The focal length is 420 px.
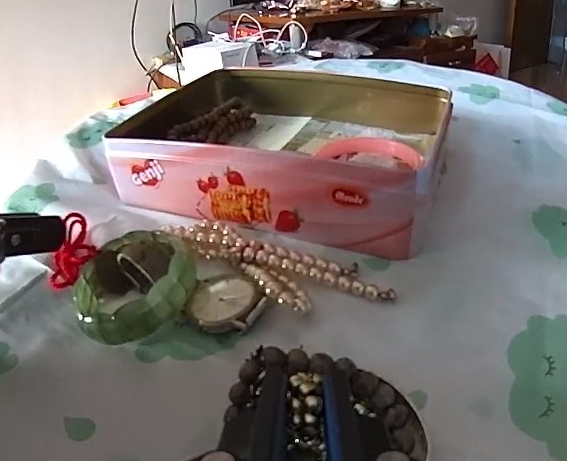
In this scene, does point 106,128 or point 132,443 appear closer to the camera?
point 132,443

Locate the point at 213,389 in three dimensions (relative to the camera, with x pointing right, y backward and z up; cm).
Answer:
(-2.6, -14.4, -5.8)

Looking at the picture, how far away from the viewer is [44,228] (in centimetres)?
15.9

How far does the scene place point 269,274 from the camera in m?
0.179

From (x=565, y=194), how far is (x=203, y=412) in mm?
258

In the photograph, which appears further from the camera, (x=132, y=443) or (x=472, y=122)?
(x=472, y=122)

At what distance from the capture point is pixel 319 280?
0.605 ft

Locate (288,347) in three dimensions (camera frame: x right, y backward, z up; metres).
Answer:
(0.002, -0.158, -0.046)

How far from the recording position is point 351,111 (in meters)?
0.322

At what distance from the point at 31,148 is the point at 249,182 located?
1.447 meters

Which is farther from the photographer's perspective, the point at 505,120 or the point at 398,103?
the point at 505,120

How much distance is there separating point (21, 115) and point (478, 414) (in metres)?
1.561

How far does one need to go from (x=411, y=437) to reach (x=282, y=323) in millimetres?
73

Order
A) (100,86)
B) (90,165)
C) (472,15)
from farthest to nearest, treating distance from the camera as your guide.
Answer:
(472,15) > (100,86) > (90,165)

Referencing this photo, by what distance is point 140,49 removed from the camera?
1.364m

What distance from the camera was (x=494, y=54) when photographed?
2293mm

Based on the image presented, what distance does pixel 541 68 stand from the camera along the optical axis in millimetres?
2981

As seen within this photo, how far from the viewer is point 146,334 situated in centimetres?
15.7

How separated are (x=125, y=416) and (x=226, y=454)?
0.083m

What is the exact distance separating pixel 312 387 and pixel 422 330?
68 millimetres

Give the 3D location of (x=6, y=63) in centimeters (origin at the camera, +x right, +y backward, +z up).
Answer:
(-93.9, -109.8, 59.8)

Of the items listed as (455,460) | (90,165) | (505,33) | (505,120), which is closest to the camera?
(455,460)

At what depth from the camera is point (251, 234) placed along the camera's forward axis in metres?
0.220
